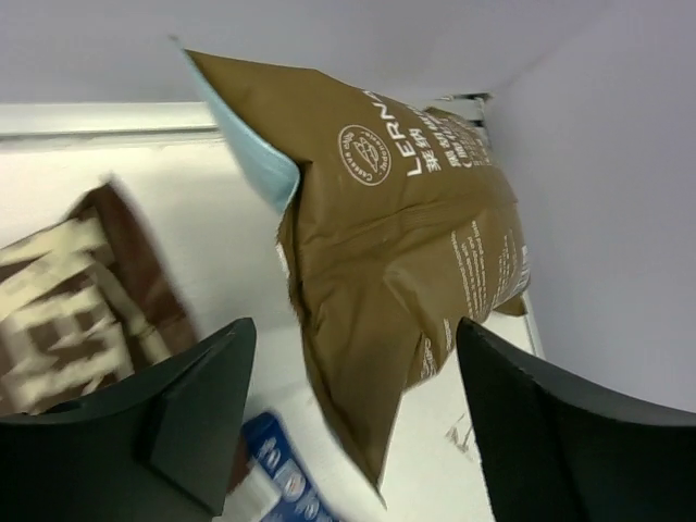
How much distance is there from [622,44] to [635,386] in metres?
0.280

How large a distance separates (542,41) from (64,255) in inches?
14.46

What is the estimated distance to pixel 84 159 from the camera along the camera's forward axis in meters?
0.265

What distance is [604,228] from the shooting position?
14.35 inches

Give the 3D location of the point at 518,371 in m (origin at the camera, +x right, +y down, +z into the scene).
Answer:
(0.035, 0.023, 0.094)

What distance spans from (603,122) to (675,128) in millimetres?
56

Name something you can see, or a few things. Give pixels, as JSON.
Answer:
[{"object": "tan chip bag", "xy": [402, 250]}]

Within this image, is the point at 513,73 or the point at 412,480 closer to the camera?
the point at 412,480

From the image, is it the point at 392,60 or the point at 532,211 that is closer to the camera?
the point at 392,60

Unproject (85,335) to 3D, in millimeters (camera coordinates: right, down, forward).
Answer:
(-118, 29, 184)

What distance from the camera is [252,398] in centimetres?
28.0

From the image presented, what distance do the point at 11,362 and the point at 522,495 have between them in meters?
0.191

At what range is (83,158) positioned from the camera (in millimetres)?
265

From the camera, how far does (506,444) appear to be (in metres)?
0.099

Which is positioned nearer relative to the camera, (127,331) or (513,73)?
(127,331)

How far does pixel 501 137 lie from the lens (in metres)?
0.443

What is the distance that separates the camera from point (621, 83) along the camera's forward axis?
1.090 feet

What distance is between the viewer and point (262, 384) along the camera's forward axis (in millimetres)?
284
